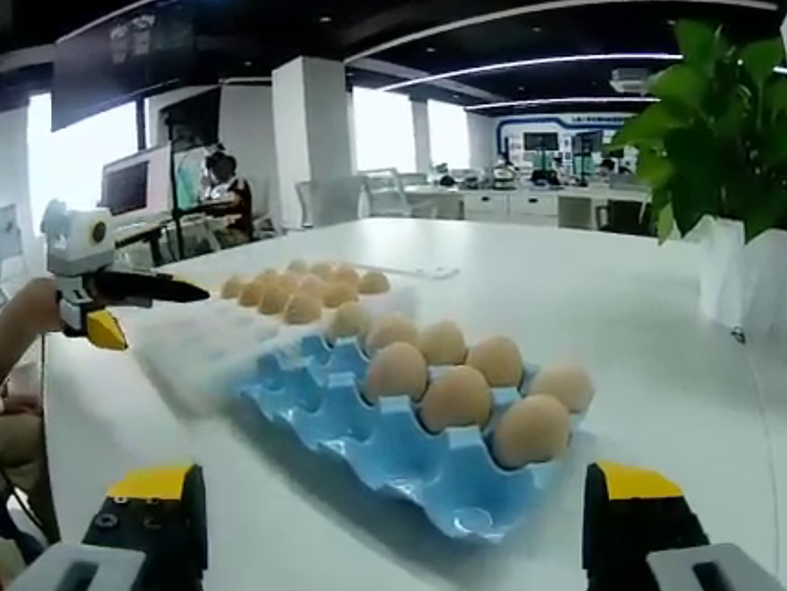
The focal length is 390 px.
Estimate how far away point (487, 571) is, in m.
0.139
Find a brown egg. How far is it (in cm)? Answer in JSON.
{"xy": [496, 356], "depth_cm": 24.2}
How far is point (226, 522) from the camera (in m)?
0.171
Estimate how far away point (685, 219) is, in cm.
32.1
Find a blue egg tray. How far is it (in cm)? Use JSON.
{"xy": [305, 390], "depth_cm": 26.2}
